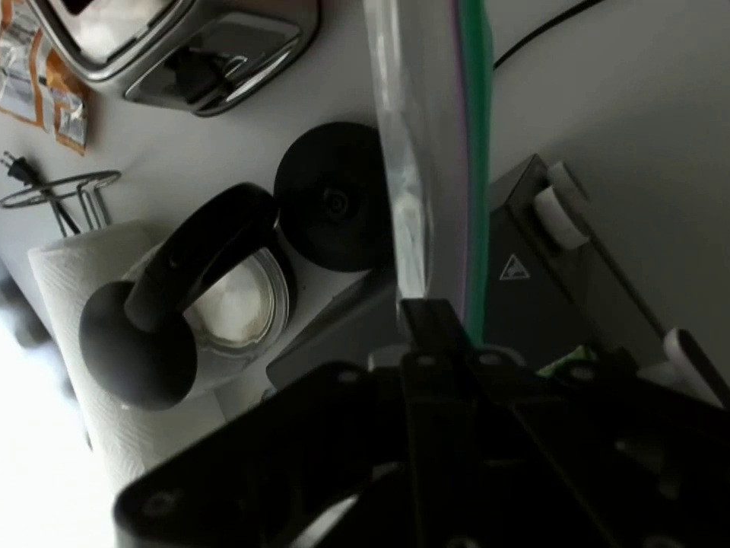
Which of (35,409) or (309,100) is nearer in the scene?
(309,100)

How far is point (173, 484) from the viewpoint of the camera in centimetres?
8.8

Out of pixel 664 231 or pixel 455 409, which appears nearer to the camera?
pixel 455 409

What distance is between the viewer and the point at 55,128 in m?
0.606

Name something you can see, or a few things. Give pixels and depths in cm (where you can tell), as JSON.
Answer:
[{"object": "bag", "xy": [479, 167]}, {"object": "paper towel roll", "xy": [84, 267], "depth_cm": 53.5}, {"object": "kettle", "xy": [138, 342], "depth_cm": 42.7}]

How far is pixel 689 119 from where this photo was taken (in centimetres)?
45.9

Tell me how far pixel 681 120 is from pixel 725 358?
20.6 cm

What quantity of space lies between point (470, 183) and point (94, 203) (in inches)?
22.81

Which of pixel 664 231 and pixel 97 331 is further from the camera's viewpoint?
pixel 664 231

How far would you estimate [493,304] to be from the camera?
13.37 inches

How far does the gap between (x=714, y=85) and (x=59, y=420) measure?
811mm

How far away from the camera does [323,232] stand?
1.801 ft

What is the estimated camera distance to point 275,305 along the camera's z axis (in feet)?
1.877

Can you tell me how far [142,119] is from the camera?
0.584 metres

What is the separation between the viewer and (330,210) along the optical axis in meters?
0.539

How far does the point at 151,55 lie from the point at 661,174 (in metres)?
0.406

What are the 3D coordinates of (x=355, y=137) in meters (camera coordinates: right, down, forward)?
(-0.009, -0.126, 0.516)

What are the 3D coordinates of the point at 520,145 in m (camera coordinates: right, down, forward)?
(0.134, -0.111, 0.496)
